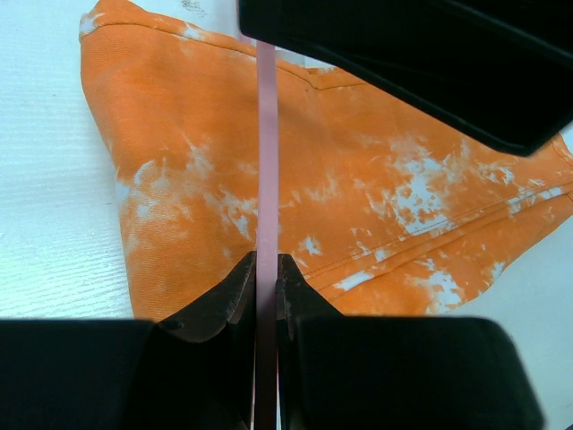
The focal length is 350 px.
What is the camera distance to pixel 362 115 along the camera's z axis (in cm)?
30.3

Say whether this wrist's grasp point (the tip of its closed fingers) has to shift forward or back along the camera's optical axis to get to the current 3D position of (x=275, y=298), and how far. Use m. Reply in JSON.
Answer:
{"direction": "back", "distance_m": 0.037}

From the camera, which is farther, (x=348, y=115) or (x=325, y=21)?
(x=348, y=115)

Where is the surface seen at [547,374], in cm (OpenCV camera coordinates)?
(25.3, 14.7, 33.1)

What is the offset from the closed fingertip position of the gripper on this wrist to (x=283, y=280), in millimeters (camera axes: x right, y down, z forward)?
(6, 2, -40)

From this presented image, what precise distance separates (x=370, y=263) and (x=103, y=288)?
0.591ft

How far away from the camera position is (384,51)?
0.291 feet

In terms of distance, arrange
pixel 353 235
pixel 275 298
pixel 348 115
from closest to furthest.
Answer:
pixel 275 298
pixel 353 235
pixel 348 115

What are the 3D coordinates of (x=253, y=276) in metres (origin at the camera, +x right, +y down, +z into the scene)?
(-0.010, 0.019, 0.121)

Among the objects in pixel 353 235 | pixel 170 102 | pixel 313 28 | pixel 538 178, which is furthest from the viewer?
pixel 538 178

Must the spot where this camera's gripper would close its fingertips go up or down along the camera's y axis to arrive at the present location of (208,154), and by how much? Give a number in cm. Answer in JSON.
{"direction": "up", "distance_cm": 5.3}

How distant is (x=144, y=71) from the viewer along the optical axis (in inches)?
7.35

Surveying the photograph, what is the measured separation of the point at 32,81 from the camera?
22.9cm

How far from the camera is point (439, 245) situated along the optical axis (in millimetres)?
290

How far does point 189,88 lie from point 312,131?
9.9 centimetres

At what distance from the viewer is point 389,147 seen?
0.30 m

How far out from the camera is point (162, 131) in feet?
0.59

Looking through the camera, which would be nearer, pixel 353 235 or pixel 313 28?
pixel 313 28

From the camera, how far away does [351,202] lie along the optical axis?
0.879ft

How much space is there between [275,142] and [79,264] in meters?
0.15

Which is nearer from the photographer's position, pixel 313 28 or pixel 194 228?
pixel 313 28

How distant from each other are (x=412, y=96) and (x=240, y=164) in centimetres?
12.5

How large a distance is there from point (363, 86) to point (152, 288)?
0.25 m

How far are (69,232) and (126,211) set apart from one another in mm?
76

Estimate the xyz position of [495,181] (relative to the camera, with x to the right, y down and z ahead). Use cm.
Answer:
(20.3, -3.7, 33.1)

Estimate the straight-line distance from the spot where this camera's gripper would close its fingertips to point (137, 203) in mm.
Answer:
68

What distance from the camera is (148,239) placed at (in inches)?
6.16
